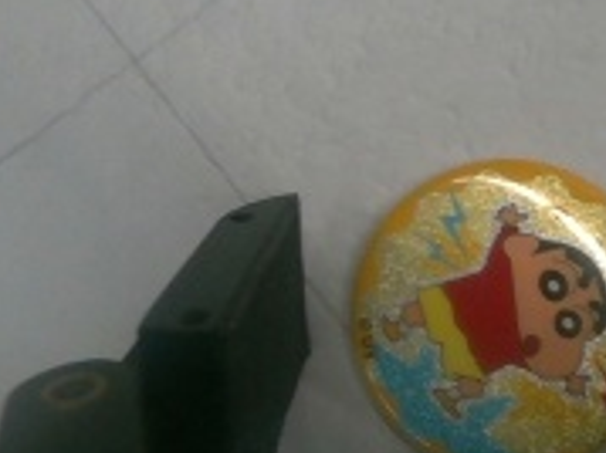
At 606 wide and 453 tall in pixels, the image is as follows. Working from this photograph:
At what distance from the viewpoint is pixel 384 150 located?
4.36 inches

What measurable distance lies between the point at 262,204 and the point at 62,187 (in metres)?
0.039

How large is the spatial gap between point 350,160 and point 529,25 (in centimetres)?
3.5

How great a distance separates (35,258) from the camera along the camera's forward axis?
0.119 metres

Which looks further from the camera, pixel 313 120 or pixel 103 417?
pixel 313 120

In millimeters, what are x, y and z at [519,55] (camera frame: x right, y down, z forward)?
(33, -26, 108)

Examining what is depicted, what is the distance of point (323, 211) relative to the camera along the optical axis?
11.2cm

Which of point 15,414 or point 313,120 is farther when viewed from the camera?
point 313,120

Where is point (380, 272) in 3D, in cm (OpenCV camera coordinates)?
(1.1, 0.6, 10.4)

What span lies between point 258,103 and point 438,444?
5.7 centimetres

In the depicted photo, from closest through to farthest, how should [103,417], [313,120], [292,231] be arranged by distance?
[103,417]
[292,231]
[313,120]

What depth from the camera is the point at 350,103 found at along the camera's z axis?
112mm

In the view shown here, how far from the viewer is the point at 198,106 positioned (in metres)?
0.116

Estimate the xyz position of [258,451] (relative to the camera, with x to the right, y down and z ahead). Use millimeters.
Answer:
(-4, 23, 78)

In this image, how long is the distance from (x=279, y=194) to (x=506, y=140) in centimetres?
3.5

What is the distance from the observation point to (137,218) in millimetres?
116

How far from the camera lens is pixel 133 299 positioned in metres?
0.115

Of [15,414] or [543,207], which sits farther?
[543,207]

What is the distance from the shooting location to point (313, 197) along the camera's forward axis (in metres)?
0.112

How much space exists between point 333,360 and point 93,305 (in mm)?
37

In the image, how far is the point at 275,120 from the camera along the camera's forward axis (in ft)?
0.374

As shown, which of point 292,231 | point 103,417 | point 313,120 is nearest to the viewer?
point 103,417

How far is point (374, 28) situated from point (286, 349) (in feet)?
0.173
